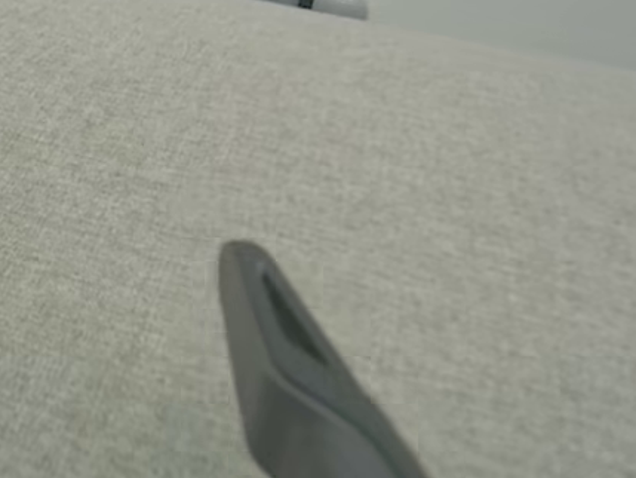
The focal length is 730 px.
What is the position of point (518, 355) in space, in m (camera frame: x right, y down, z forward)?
(0.038, 0.023, 0.163)

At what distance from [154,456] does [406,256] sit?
78mm

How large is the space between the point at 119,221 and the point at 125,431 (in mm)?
55

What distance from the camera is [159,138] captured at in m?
0.191

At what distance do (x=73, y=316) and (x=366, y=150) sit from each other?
9.9cm

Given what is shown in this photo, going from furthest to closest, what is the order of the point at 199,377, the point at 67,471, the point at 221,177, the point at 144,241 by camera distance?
1. the point at 221,177
2. the point at 144,241
3. the point at 199,377
4. the point at 67,471

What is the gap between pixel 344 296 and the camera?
0.163 meters

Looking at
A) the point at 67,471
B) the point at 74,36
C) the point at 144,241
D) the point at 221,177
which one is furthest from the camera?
the point at 74,36

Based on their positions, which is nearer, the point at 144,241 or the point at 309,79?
the point at 144,241

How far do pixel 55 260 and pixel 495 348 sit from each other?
92 millimetres

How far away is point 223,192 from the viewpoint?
0.180m

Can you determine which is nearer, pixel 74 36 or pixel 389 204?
pixel 389 204

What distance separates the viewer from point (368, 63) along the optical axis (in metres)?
0.256

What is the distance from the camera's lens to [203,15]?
0.267m

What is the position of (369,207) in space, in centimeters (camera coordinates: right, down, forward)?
(1.2, -0.8, 18.9)

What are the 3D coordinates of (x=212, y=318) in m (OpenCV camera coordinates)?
(-0.021, 0.016, 0.150)

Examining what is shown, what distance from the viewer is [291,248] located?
170mm

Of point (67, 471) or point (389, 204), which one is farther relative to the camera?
point (389, 204)

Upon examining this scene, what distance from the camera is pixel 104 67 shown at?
215 mm

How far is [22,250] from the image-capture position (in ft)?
0.493

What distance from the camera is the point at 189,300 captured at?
15.2 centimetres

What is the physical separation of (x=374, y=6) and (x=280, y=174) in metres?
0.406

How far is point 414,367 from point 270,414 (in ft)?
0.233
